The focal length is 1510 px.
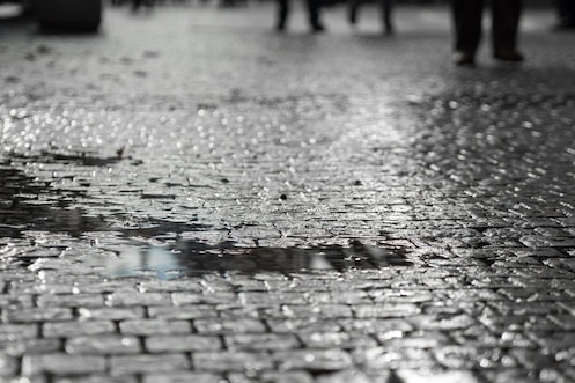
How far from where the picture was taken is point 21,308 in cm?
336

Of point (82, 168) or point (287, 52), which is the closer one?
point (82, 168)

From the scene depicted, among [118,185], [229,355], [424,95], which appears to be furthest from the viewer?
[424,95]

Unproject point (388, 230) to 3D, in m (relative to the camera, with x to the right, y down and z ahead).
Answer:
(0.30, 0.12, 4.50)

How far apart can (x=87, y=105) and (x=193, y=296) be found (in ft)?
14.8

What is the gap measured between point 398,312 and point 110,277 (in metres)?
0.75

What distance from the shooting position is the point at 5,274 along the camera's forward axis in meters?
3.71

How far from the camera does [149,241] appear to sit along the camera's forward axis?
422cm

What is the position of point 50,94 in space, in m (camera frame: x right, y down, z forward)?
(-1.33, -0.55, 8.49)

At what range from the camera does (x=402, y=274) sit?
385cm

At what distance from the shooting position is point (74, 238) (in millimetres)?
4213

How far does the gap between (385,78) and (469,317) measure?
6.91 m

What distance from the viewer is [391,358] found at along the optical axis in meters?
3.00

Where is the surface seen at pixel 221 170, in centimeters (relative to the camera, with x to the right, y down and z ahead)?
(-25, -8, 567)

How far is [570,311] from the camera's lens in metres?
3.48

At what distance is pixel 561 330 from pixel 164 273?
3.38 feet

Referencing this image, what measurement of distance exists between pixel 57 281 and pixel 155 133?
3.13 m

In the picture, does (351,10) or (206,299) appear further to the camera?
(351,10)

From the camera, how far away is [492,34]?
12.0 meters

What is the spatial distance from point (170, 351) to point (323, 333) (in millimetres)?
357

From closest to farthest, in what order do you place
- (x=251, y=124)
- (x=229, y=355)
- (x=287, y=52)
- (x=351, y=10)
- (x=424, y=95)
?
(x=229, y=355)
(x=251, y=124)
(x=424, y=95)
(x=287, y=52)
(x=351, y=10)

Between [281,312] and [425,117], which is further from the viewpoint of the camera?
[425,117]

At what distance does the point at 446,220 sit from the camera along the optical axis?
4697 millimetres
